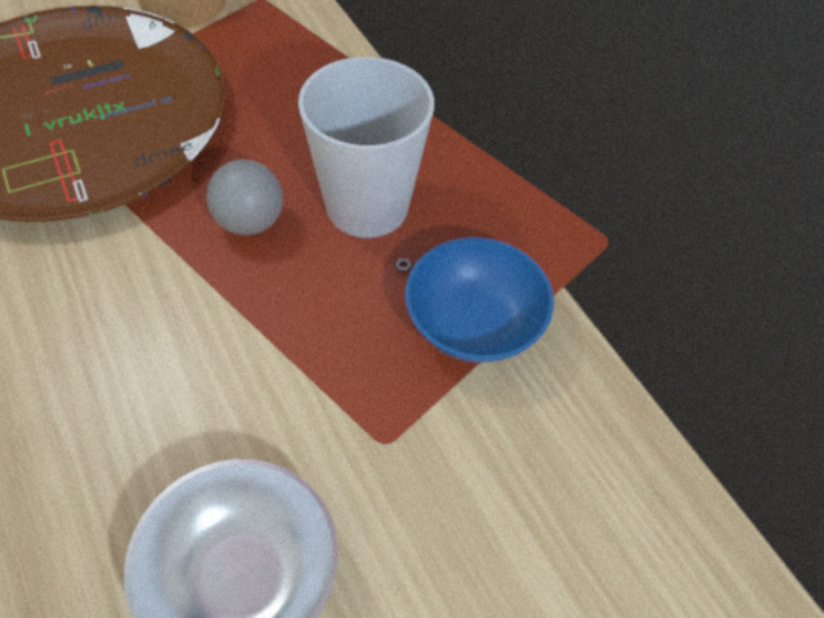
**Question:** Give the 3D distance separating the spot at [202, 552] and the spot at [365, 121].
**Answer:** 0.317m.

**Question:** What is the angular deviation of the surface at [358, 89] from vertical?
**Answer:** 8 deg.

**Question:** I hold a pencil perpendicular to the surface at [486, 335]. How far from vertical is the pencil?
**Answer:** 0 deg.

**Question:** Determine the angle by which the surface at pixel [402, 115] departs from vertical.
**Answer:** 8 deg.

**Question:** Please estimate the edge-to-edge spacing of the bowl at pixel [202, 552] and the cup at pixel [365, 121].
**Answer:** 0.193m.

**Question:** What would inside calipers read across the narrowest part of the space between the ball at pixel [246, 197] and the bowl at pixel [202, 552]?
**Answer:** 0.178m.

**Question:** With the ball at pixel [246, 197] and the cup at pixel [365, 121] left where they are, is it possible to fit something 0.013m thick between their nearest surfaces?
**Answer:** Yes.

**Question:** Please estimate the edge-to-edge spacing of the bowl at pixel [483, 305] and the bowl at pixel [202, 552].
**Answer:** 0.120m.

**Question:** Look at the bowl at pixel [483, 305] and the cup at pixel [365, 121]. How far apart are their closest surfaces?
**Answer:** 0.044m.

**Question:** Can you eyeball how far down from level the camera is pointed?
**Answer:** 56 deg.

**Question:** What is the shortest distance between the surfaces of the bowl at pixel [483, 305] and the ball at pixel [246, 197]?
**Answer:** 0.109m.

